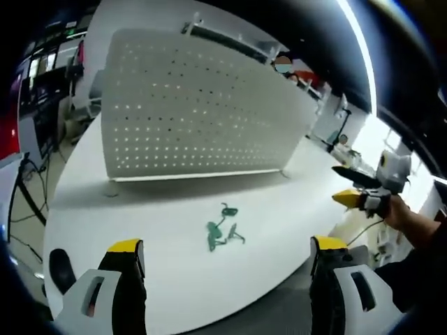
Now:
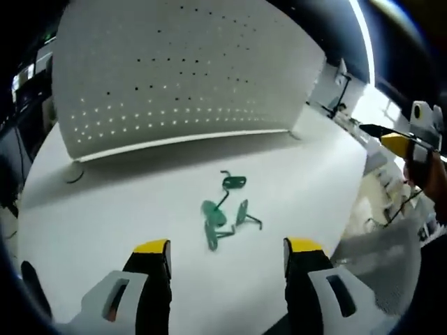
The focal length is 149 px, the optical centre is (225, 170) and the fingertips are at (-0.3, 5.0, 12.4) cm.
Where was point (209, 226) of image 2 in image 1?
[211, 237]
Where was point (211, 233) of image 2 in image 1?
[211, 241]
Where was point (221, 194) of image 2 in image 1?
[219, 218]
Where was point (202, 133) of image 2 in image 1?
[211, 172]
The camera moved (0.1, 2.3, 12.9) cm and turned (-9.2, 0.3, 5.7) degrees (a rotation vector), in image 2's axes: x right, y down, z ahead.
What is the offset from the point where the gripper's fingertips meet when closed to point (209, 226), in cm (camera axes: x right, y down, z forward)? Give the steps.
Match in image 1: (211, 237)
Lens distortion: too large to triangulate
Depth by eye ≈ 19.5 cm
Right of the camera ≈ -2.2 cm
Down from the camera ≈ 7.7 cm
Offset = (right, down, depth) − fingertips = (-2.2, 7.7, 19.5) − (-0.3, 5.0, 12.4) = (-1.9, 2.7, 7.1) cm
Between the fingers? no
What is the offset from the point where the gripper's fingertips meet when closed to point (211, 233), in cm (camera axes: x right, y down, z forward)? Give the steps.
Match in image 1: (211, 241)
Lens distortion: too large to triangulate
Depth by eye ≈ 18.7 cm
Right of the camera ≈ -2.0 cm
Down from the camera ≈ 8.4 cm
Offset = (right, down, depth) − fingertips = (-2.0, 8.4, 18.7) − (-0.3, 5.0, 12.4) = (-1.7, 3.4, 6.3) cm
Between the fingers? no
